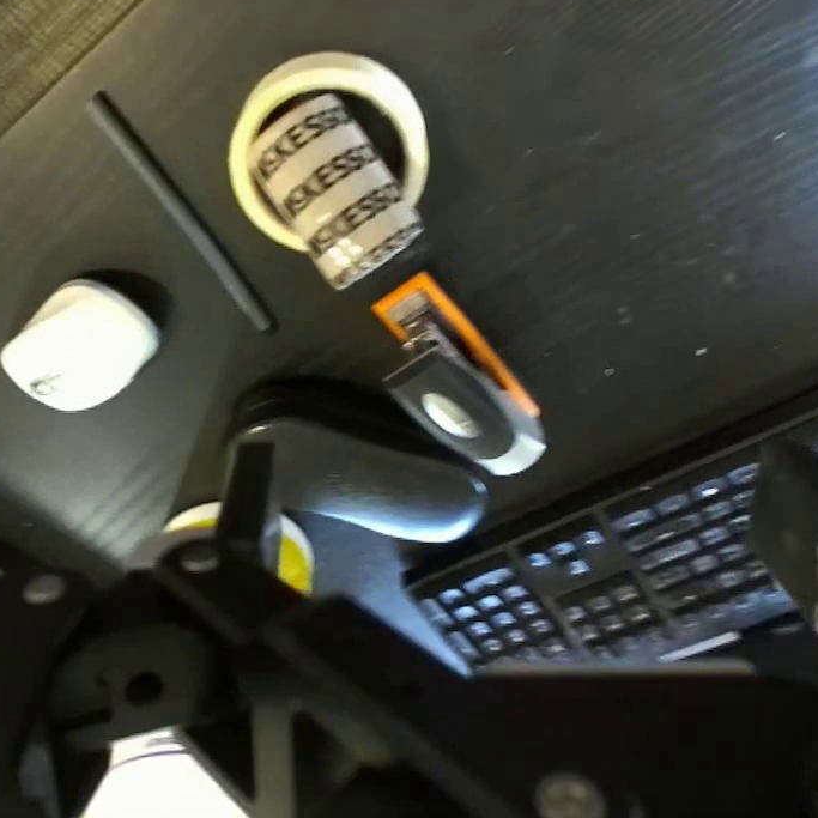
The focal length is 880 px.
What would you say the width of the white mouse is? 0.062 m.
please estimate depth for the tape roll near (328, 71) 0.398 m.
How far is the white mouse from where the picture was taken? 0.475 m.
